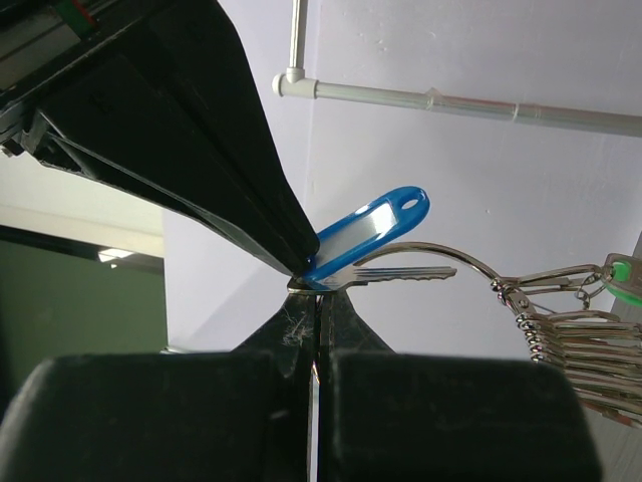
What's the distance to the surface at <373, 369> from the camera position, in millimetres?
around 34 millimetres

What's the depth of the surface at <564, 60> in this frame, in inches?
around 24.1 inches

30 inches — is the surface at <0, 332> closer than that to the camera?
no

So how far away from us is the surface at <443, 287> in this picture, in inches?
around 30.8 inches

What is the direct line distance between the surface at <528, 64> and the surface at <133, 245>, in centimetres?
around 99.7 centimetres

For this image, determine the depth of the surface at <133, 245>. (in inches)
around 42.0 inches

